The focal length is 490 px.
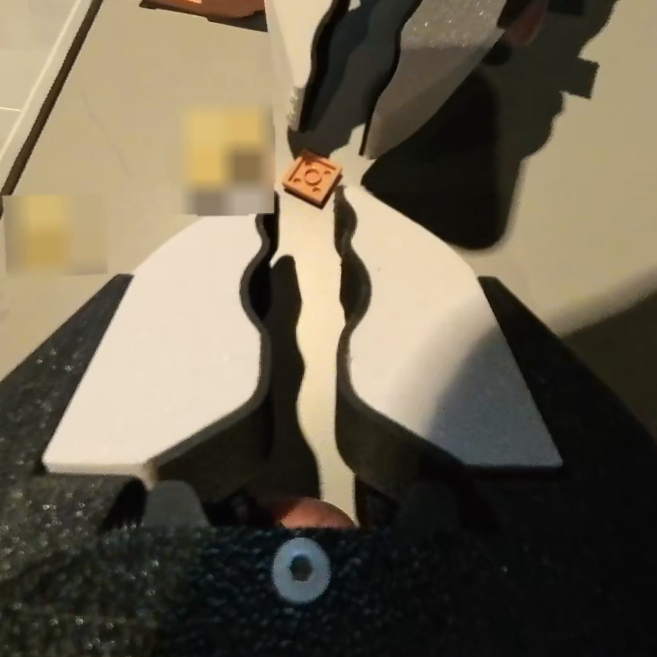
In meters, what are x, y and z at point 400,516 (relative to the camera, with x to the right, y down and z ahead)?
(0.008, 0.020, 0.062)

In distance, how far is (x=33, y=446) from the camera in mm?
67

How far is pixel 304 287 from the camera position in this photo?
16.5cm

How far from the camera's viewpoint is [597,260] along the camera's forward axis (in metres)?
0.17

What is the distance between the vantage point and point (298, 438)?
0.15 m

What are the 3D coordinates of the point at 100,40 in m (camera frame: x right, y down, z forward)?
(-0.098, -0.123, 0.186)

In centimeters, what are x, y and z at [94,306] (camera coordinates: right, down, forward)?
(-4.1, -0.5, 8.5)

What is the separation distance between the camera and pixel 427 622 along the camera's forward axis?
0.05m

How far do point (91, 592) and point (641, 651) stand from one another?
5.0 centimetres

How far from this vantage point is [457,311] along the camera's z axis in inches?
3.47

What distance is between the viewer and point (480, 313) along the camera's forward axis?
8.8cm

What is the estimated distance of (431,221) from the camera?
0.17 metres

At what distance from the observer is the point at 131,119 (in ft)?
0.58
